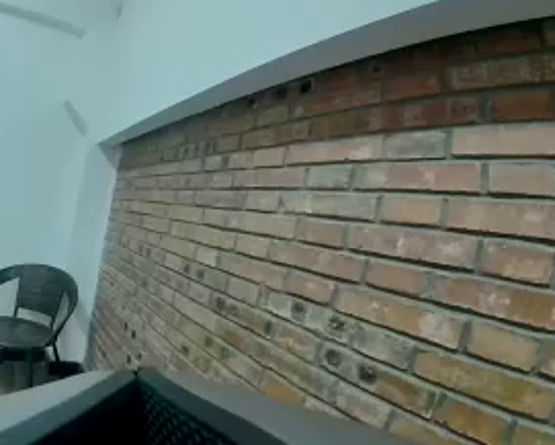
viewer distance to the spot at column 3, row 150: 44.6 inches
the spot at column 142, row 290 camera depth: 45.1 inches
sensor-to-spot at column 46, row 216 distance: 52.3 inches
